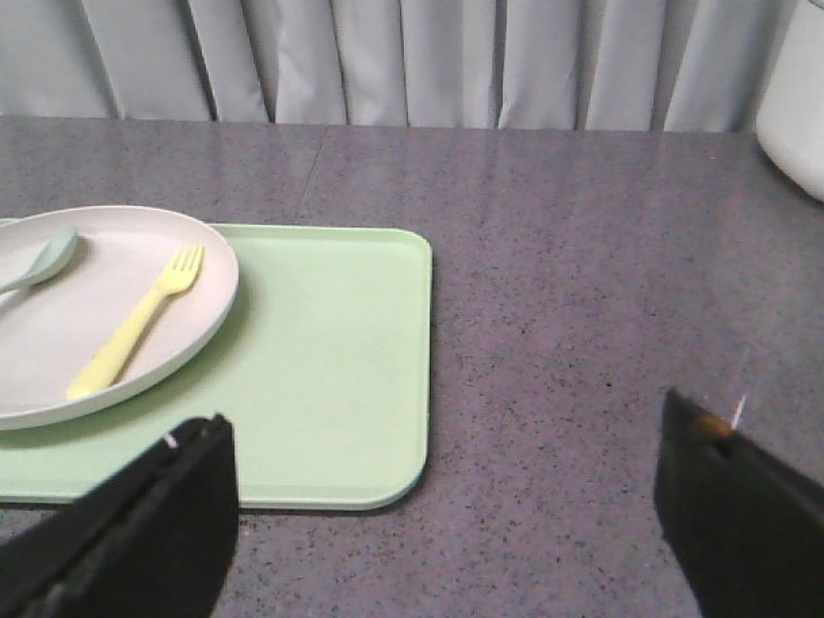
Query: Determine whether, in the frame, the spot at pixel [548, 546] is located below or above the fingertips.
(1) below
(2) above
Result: 1
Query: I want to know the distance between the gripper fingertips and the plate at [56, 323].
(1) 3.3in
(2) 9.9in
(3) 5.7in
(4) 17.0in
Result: 4
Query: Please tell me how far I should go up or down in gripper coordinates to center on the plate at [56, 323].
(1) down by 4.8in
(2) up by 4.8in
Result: 1
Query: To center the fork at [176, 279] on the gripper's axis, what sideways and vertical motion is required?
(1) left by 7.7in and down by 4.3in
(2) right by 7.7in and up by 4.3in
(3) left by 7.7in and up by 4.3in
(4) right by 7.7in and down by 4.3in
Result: 1
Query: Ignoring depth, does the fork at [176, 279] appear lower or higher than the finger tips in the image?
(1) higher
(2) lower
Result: 1
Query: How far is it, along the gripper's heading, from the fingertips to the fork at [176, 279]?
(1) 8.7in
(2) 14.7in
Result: 2
